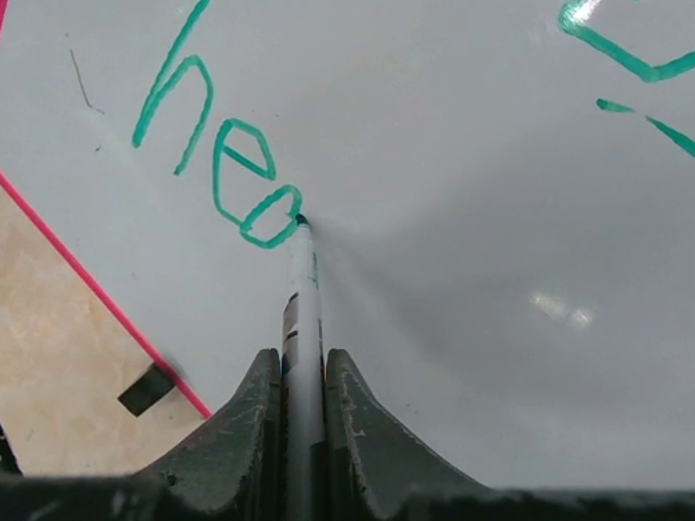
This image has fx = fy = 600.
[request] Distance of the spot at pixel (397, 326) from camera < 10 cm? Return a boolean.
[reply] False
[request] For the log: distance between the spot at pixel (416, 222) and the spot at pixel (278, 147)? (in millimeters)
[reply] 47 mm
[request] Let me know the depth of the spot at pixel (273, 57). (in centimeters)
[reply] About 16.4 cm from the camera.
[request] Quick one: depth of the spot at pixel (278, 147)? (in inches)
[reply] Looks like 7.0 in.
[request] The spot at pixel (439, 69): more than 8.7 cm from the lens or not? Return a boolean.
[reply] True
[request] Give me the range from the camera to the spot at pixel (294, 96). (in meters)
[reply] Depth: 0.168 m.
